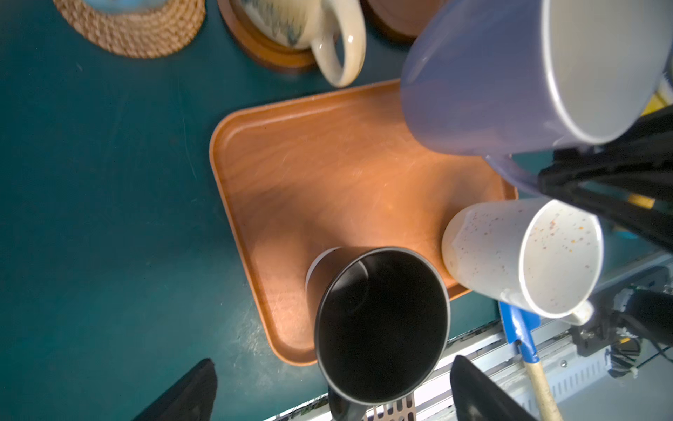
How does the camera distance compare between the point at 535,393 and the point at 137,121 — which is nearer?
the point at 137,121

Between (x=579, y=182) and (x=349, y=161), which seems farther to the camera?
(x=349, y=161)

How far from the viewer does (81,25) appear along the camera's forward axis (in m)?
0.174

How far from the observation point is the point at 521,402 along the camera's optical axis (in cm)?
30.1

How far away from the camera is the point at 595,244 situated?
0.624ft

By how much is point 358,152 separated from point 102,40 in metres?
0.217

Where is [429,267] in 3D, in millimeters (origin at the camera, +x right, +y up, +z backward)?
(57, -27, -140)

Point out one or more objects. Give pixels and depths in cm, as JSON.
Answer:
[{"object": "black cup", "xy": [380, 328], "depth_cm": 19.3}, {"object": "dark wood coaster", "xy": [265, 54], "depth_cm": 20.0}, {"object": "rattan coaster", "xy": [134, 32], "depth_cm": 18.2}]

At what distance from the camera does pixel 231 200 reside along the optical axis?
0.680 feet

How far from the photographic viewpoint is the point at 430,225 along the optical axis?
25.9 centimetres

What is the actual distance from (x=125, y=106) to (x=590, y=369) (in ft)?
2.000

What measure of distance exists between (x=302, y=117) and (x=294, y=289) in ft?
0.499

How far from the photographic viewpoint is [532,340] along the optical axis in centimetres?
28.5

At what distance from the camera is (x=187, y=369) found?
0.681ft

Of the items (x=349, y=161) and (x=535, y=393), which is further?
(x=535, y=393)

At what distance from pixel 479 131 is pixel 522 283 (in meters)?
0.119

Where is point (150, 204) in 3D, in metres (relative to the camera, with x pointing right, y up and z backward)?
(-0.152, 0.012, -0.195)

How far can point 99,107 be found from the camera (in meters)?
0.183
